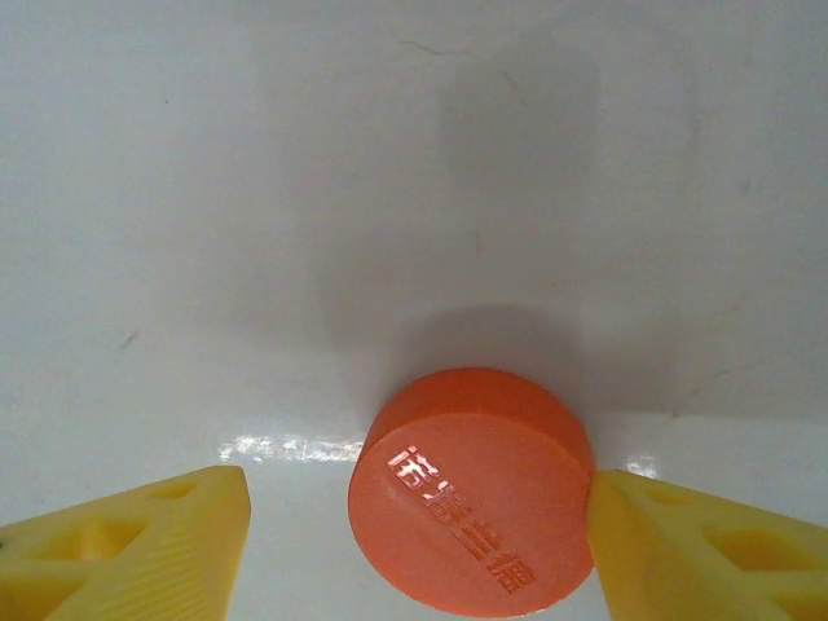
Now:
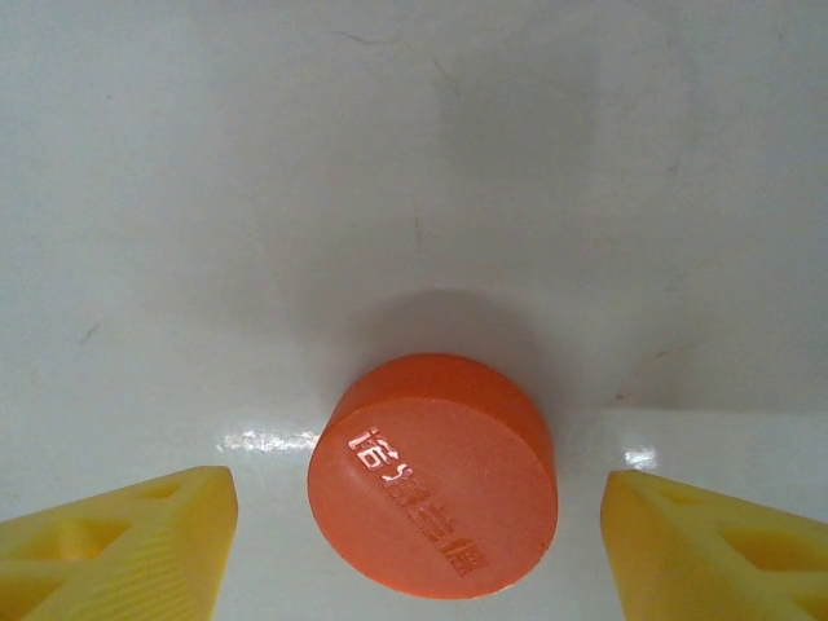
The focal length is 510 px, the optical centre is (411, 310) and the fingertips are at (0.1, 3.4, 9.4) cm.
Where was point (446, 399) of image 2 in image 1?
[489, 414]
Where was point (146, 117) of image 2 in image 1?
[187, 121]
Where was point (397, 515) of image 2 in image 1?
[440, 533]
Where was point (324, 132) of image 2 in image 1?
[382, 142]
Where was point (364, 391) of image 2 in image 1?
[404, 407]
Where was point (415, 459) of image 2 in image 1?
[457, 476]
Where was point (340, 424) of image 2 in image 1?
[379, 443]
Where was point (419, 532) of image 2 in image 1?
[463, 549]
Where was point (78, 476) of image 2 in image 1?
[109, 484]
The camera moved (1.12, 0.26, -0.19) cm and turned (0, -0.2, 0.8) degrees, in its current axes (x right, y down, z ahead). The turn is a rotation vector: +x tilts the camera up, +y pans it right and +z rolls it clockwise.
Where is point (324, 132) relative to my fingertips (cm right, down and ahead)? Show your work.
Match in image 1: (382, 142)
Lens distortion: small
Without the rotation = (382, 142) rotated by (0, 0.2, -0.8) degrees = (381, 142)
Parallax in x = 381 - 324 = 57 px
Pixels from centre = 381 - 411 = -30 px
Depth = (focal length * move right - pixels from centre * move ahead) / parallax = (510 * 1.12 - (-30) * (-0.19)) / 57 = (571.2 - 5.7) / 57 = 565.5 / 57 = 9.9 cm
Right of the camera = (x - centre x) * depth / focal length = (324 - 411) * 9.9 / 510 = -1.7 cm
Down from the camera = (y - centre y) * depth / focal length = (132 - 310) * 9.9 / 510 = -3.5 cm
From the fingertips = (right, down, depth) - fingertips = (-1.7, -3.5, 9.9) - (0.1, 3.4, 9.4) = (-1.8, -6.9, 0.5) cm
Between the fingers? no
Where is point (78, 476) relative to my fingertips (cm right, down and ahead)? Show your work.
Match in image 1: (109, 484)
Lens distortion: small
Without the rotation = (109, 484) rotated by (0, 0.2, -0.8) degrees = (114, 488)
Parallax in x = 114 - 78 = 36 px
Pixels from centre = 114 - 411 = -297 px
Depth = (focal length * move right - pixels from centre * move ahead) / parallax = (510 * 1.12 - (-297) * (-0.19)) / 36 = (571.2 - 56.43) / 36 = 514.77 / 36 = 14.3 cm
Right of the camera ≈ -9.5 cm
Down from the camera ≈ 4.7 cm
From the fingertips = (right, down, depth) - fingertips = (-9.5, 4.7, 14.3) - (0.1, 3.4, 9.4) = (-9.6, 1.3, 4.9) cm
Between the fingers? no
